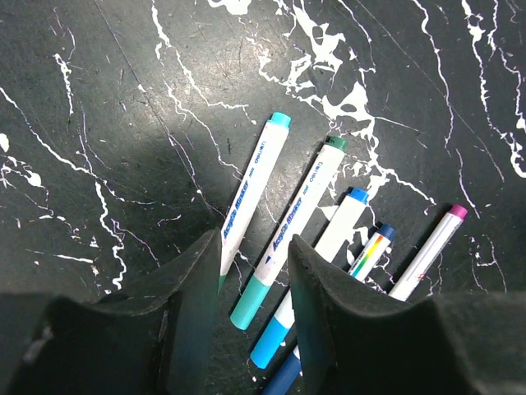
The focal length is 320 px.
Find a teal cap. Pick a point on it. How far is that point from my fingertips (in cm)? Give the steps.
Where the fingertips would meet: pixel (253, 240), depth ~ 14.9 cm
Teal cap: pixel (255, 294), depth ~ 18.6 cm
Forward = object depth - fingertip depth = 18.6 - 14.9 = 3.7 cm
Right of the fingertips ~ 0.1 cm
Down from the fingertips ~ 3.6 cm
Total distance = sqrt(forward**2 + right**2 + down**2) = sqrt(3.7**2 + 0.1**2 + 3.6**2) = 5.2 cm
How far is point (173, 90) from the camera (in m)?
0.162
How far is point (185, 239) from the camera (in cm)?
17.8
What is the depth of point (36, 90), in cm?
14.9
